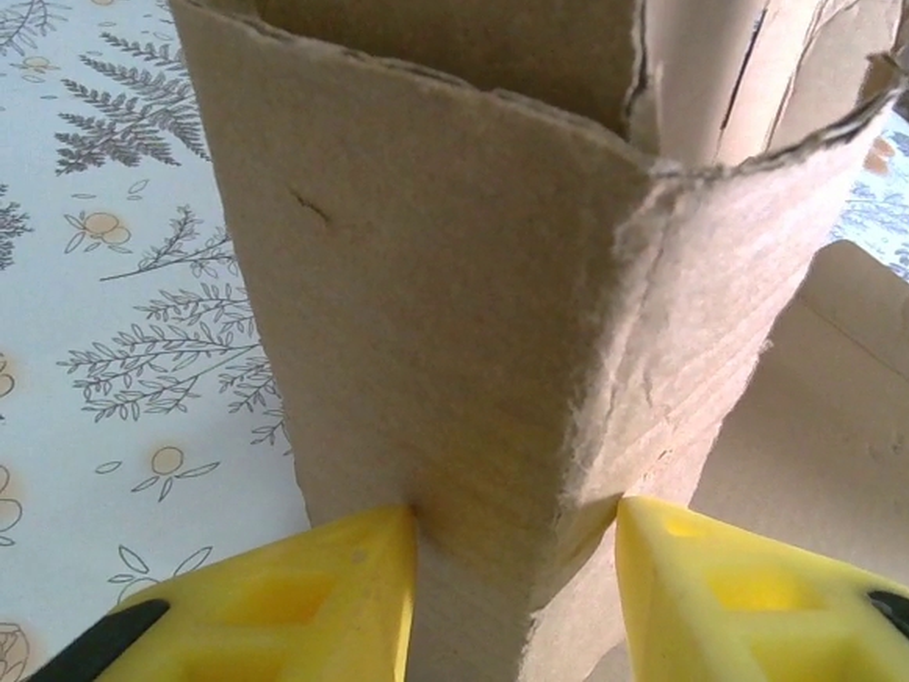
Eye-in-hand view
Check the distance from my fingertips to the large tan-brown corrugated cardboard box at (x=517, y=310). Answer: 0.048m.
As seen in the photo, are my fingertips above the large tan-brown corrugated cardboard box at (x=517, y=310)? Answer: No.
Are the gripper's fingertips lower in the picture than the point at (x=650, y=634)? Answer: No.
